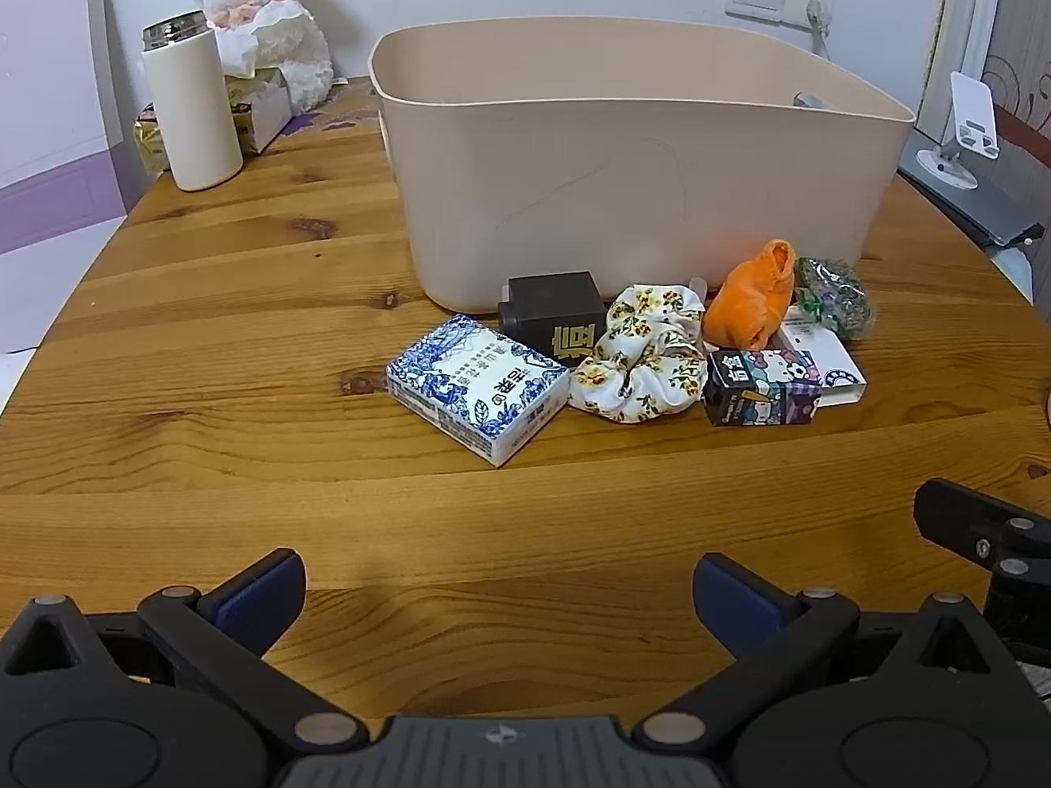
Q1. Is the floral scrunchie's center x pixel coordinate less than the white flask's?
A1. No.

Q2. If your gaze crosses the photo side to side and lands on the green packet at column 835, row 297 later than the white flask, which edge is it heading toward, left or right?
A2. Right.

